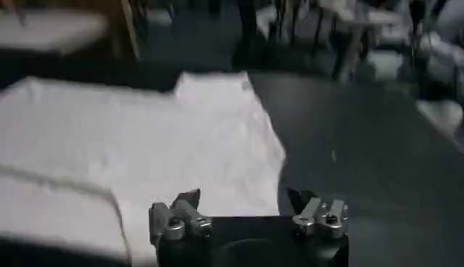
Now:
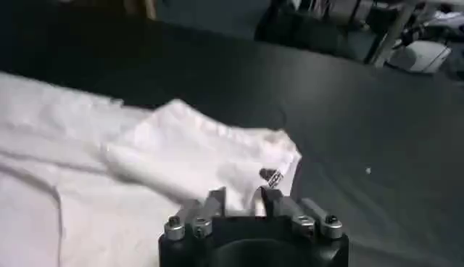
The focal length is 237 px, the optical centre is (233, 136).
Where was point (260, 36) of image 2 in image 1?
[236, 62]
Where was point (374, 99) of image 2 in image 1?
[335, 107]
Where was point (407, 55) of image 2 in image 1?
[366, 69]
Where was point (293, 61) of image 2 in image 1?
[270, 83]
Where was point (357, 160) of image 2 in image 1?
[326, 152]
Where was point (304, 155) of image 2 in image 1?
[287, 153]
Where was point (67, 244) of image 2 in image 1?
[125, 228]
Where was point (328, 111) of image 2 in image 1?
[301, 119]
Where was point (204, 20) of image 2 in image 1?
[181, 52]
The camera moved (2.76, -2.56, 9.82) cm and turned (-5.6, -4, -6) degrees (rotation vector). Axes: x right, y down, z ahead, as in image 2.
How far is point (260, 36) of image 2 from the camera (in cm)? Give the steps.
Match in image 1: (236, 62)
Lens distortion: small
With the camera's turn undone = (236, 62) rotated by (5.6, 4, 6) degrees = (262, 37)
Parallax in x = 262 - 260 = 2 px, too small to triangulate
Depth by eye ≈ 158.3 cm
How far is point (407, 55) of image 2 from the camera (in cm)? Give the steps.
Match in image 1: (366, 69)
Lens distortion: small
With the camera's turn undone = (366, 69) rotated by (5.6, 4, 6) degrees = (402, 56)
Parallax in x = 402 - 407 = -5 px, too small to triangulate
Depth by eye ≈ 227.1 cm
